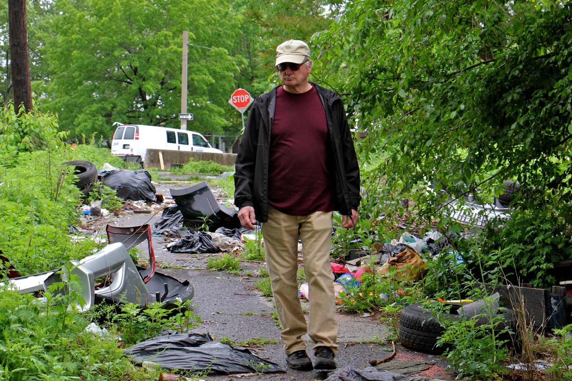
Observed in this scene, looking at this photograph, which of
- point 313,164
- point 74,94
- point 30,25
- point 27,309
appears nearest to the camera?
point 27,309

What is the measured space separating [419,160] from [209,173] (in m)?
20.4

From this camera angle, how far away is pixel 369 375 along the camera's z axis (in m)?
3.81

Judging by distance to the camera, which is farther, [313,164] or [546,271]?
[546,271]

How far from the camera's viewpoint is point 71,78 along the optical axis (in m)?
39.2

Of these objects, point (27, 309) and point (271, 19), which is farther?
point (271, 19)

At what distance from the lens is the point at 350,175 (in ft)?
14.3

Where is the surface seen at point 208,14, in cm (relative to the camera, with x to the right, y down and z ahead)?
(-508, -1146, 4018)

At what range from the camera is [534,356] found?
4.07 m

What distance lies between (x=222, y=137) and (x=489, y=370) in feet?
159

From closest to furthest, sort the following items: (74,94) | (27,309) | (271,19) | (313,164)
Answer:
(27,309) < (313,164) < (271,19) < (74,94)

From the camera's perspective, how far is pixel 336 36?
559 cm

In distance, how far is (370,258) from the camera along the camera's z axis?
6412mm

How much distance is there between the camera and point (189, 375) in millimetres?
3912

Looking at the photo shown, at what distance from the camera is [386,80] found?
5463 mm

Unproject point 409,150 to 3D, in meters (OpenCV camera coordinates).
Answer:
(1.11, -0.35, 5.52)

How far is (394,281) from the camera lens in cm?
623

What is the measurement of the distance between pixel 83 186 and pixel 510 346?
35.1 feet

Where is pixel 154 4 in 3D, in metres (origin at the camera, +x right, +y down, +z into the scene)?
(-8.37, -11.87, 39.34)

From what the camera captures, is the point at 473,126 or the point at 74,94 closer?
the point at 473,126

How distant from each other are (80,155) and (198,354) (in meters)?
15.2

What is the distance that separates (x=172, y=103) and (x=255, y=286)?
1345 inches

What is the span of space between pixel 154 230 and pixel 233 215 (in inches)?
59.3
